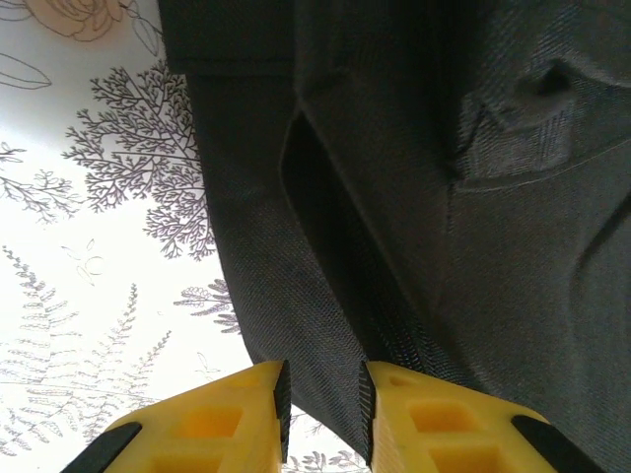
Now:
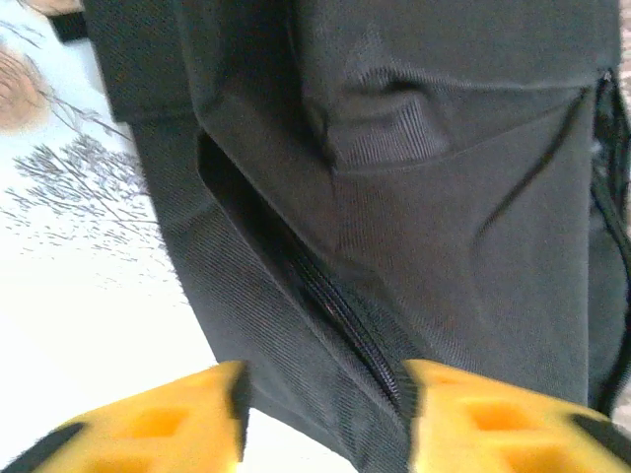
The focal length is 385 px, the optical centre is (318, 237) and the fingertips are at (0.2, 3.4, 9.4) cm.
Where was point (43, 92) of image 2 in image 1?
[125, 5]
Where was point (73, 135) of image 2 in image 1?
[150, 60]
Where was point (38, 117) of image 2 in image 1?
[119, 34]
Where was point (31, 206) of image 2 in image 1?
[102, 133]
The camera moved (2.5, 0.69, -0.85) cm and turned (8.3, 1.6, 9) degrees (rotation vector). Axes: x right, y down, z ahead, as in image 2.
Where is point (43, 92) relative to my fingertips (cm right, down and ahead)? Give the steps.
In image 1: (125, 5)
Lens distortion: small
Without the rotation = (125, 5) rotated by (-8.3, -1.6, -9) degrees = (97, 103)
Disparity in x = 97 - 43 = 54 px
Pixels from centre = 97 - 318 = -221 px
Depth = (focal length * move right - pixels from centre * move ahead) / disparity = (385 * 2.5 - (-221) * (-0.85)) / 54 = (962.5 - 187.85) / 54 = 774.65 / 54 = 14.3 cm
Right of the camera: about -10.4 cm
Down from the camera: about -5.5 cm
Offset = (right, down, depth) - fingertips = (-10.4, -5.5, 14.3) - (0.2, 3.4, 9.4) = (-10.6, -8.9, 4.9) cm
Would closing now pinch that exact spot? no
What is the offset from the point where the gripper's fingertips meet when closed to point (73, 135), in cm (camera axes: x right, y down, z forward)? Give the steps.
In image 1: (150, 60)
Lens distortion: small
Without the rotation = (150, 60) rotated by (-8.3, -1.6, -9) degrees = (125, 149)
Disparity in x = 125 - 73 = 52 px
Pixels from centre = 125 - 318 = -193 px
Depth = (focal length * move right - pixels from centre * move ahead) / disparity = (385 * 2.5 - (-193) * (-0.85)) / 52 = (962.5 - 164.05) / 52 = 798.45 / 52 = 15.4 cm
Right of the camera: about -10.0 cm
Down from the camera: about -4.1 cm
Offset = (right, down, depth) - fingertips = (-10.0, -4.1, 15.4) - (0.2, 3.4, 9.4) = (-10.2, -7.5, 6.0) cm
Would closing now pinch that exact spot? no
